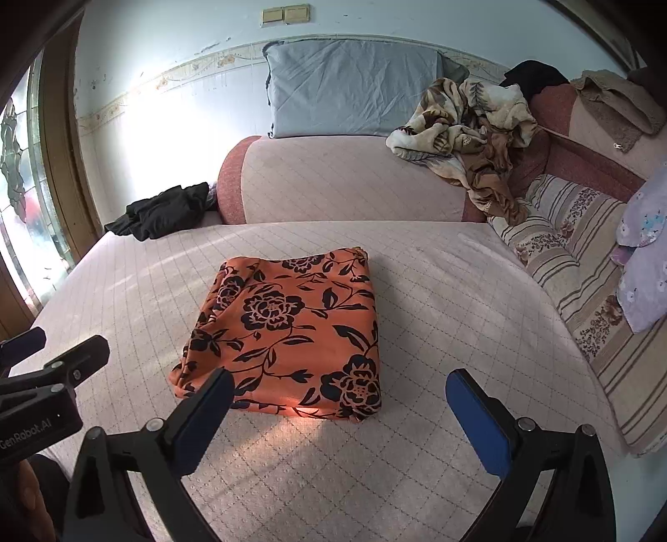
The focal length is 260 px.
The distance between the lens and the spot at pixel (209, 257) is 20.4 inches.
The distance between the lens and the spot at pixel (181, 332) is 13.7 inches.
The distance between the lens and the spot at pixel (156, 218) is 22.7 inches.
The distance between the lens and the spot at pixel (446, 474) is 7.9 inches.
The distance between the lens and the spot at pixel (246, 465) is 8.3 inches.
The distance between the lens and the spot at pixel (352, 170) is 25.5 inches.
